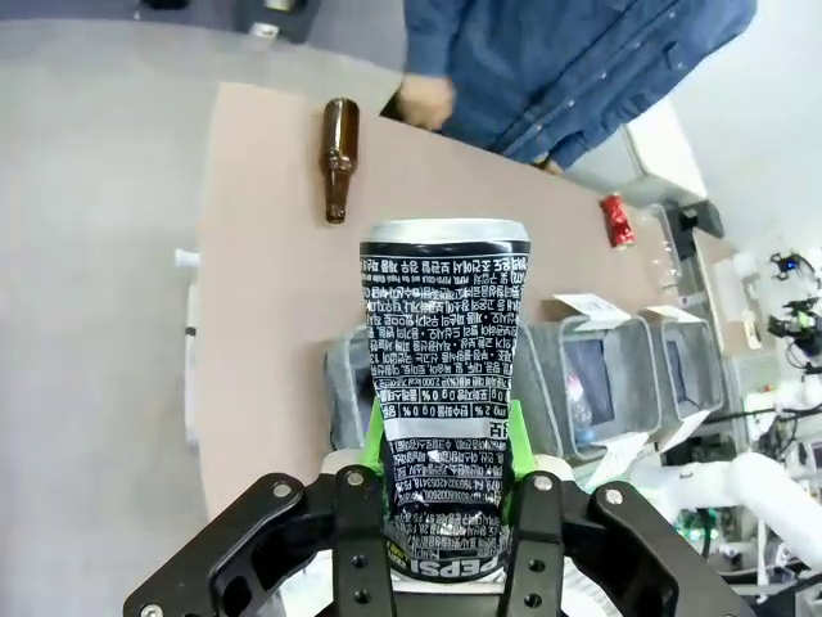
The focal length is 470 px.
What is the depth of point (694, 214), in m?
3.002
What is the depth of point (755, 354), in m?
1.922
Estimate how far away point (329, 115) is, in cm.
61.6
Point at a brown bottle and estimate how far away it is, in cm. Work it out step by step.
Position in the image: (341, 118)
Edges: (320, 160), (356, 161)
Apparent span = sqrt((356 - 320)**2 + (161 - 160)**2) = 36 px
Actual span ~ 4.9 cm
Distance = focal length * actual span / apparent span = 470 * 4.9 / 36 = 64.0 cm
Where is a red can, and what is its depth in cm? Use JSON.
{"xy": [618, 224], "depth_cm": 99.9}
